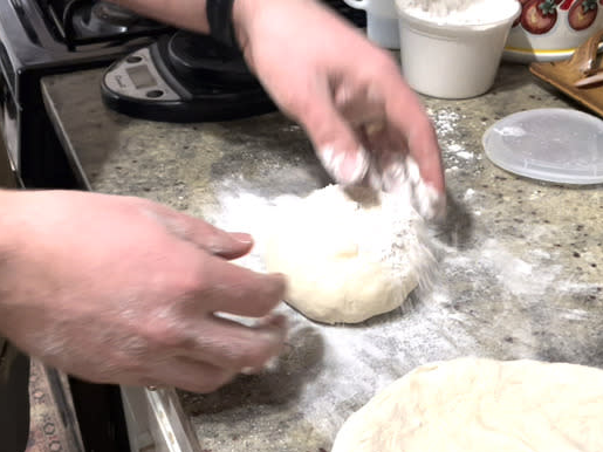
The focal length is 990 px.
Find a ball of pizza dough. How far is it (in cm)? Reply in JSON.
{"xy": [348, 253], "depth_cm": 71.1}
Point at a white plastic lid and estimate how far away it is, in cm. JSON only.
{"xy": [557, 146], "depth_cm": 86.0}
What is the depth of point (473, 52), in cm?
89.5
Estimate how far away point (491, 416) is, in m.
0.628
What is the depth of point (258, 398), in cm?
64.9
